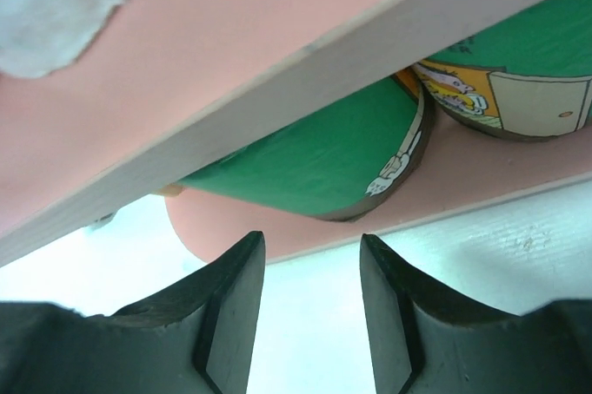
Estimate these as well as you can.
Drag the green roll at (548, 71) horizontally toward the nearest side edge of the frame. Which of its sides is at the front, right or left?
right
Laying a cloth over one half of the frame, left or right, which half leaves the green roll at (548, 71) covered?
right
